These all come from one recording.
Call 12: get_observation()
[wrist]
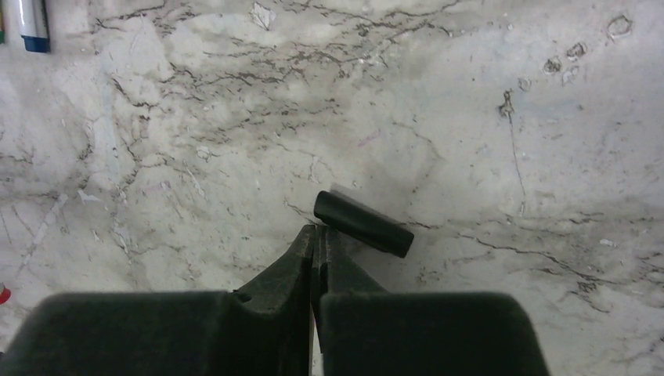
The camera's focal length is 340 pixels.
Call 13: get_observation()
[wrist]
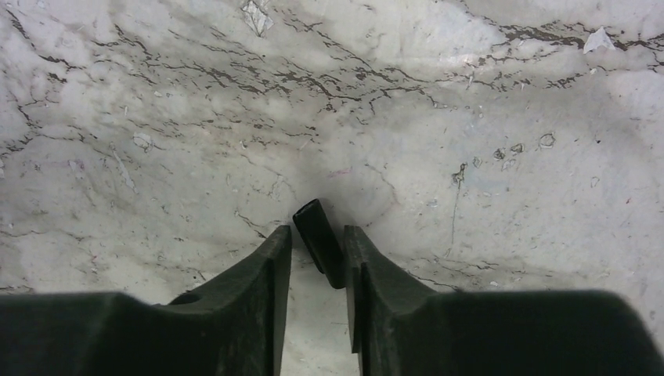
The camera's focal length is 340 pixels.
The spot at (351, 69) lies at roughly 0.127 metres from the camera.
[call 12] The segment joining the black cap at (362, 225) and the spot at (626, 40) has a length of 0.102 metres.
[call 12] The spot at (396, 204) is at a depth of 0.137 metres.
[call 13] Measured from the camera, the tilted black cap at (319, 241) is 0.147 metres away.
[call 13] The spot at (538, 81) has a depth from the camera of 0.125 metres.
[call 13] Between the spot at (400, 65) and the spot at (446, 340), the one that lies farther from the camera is the spot at (400, 65).
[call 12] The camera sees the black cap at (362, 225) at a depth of 0.136 metres.
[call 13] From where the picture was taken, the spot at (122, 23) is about 0.124 metres away.
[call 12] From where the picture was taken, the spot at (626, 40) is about 0.099 metres away.
